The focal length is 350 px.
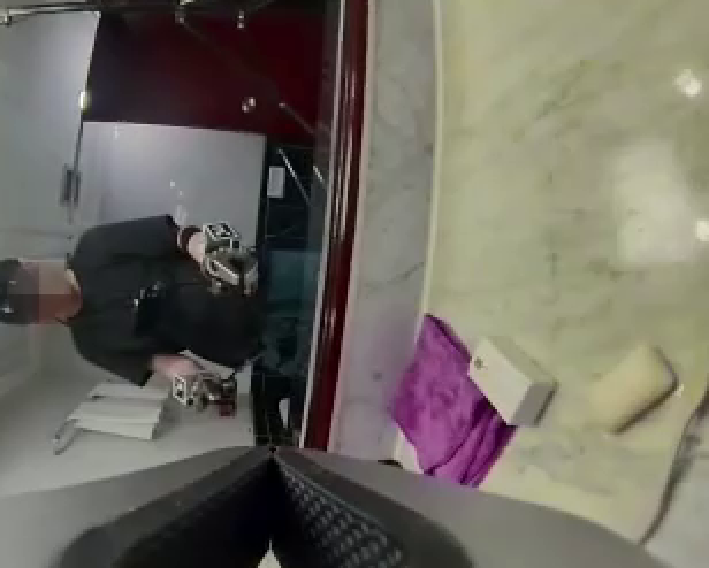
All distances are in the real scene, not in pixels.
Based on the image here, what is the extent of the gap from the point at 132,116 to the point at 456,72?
1694mm

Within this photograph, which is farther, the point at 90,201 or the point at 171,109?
the point at 90,201

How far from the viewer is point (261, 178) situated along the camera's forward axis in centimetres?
233.5

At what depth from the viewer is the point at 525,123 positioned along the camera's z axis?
11.45 inches

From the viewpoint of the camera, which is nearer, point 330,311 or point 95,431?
point 330,311

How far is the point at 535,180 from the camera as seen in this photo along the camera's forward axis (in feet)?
0.938

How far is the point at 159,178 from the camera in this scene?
206.8cm

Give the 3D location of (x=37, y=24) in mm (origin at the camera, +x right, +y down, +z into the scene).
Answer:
(-1479, -1314, 995)

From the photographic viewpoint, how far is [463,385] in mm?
329

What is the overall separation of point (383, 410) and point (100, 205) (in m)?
2.431

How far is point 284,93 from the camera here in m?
1.600

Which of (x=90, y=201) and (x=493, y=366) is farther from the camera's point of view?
(x=90, y=201)

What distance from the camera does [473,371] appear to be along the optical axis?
0.304 metres

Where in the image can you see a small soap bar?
[631,392]

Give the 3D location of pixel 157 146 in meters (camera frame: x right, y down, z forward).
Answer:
(-1.328, -0.971, 2.033)

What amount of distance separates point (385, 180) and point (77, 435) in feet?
4.706

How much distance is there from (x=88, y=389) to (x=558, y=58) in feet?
6.556

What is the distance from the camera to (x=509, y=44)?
0.979 feet

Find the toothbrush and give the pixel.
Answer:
[673,465]
